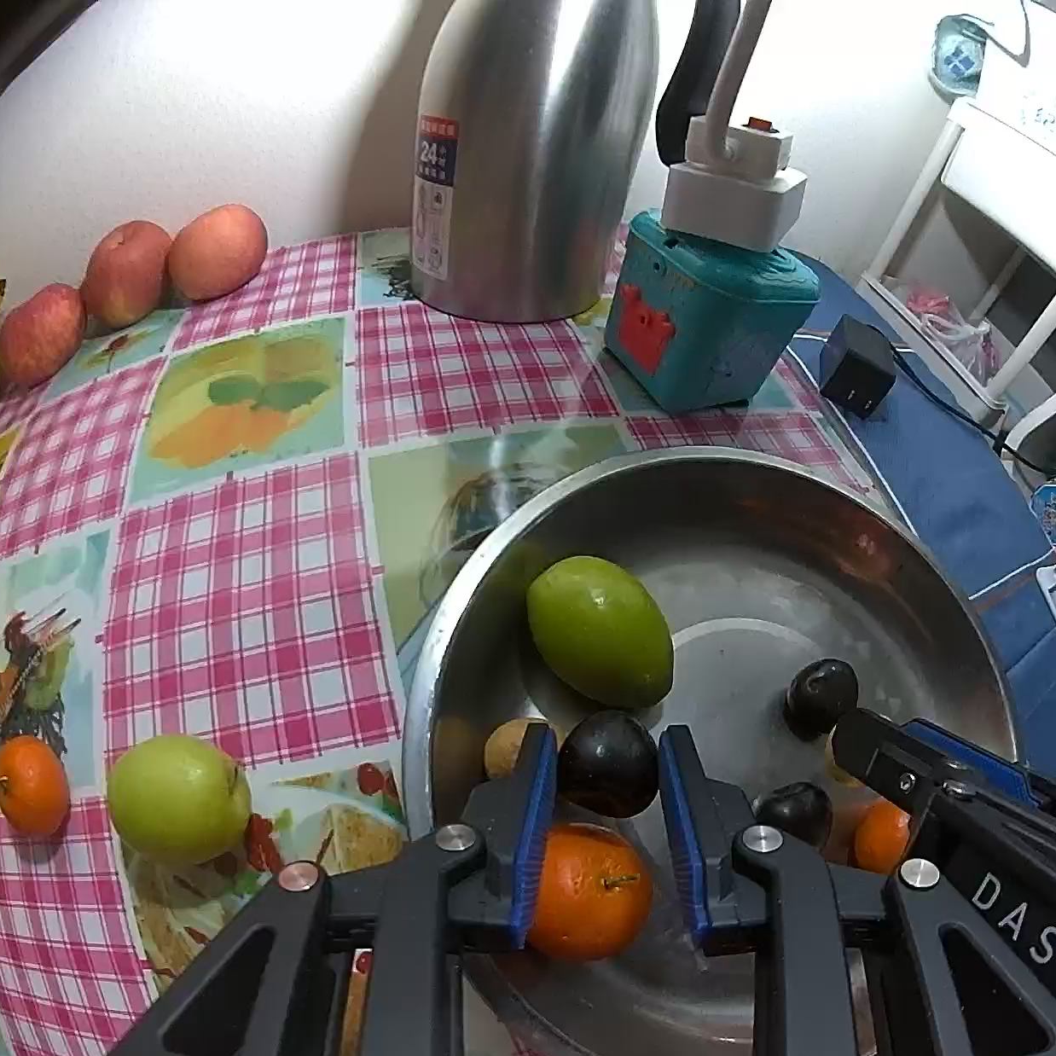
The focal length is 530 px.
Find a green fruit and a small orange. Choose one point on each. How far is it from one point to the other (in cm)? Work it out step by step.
Green fruit: pixel (600, 629), depth ~ 15.2 cm
Small orange: pixel (594, 890), depth ~ 11.6 cm
Difference across the image ~ 6.4 cm
Depth difference = 15.2 - 11.6 = 3.6 cm
Distance = sqrt(difference across the image**2 + depth difference**2) = sqrt(6.4**2 + 3.6**2) = 7.3 cm
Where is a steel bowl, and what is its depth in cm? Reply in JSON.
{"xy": [770, 571], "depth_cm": 21.4}
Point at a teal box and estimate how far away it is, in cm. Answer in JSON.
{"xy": [704, 317], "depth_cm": 19.9}
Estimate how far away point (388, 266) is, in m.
0.280
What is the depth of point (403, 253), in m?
0.291
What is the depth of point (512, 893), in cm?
6.9
